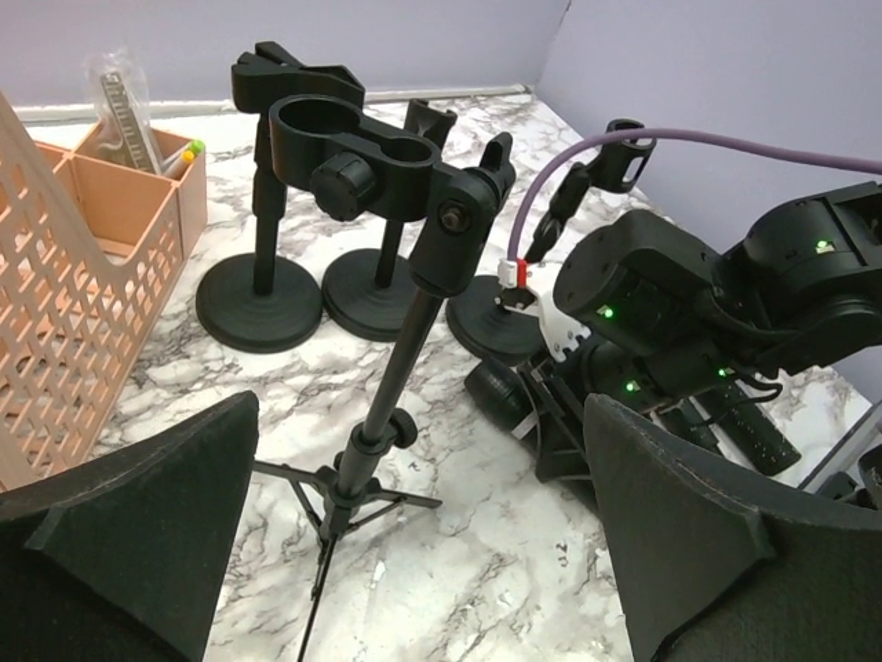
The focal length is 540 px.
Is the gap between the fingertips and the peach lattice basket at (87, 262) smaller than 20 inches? yes
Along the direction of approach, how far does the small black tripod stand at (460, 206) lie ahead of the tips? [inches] 1.8 inches
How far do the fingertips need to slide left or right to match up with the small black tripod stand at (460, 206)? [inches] right by 0.4 inches
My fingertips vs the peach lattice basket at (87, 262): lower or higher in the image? lower
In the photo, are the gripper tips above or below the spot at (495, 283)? below
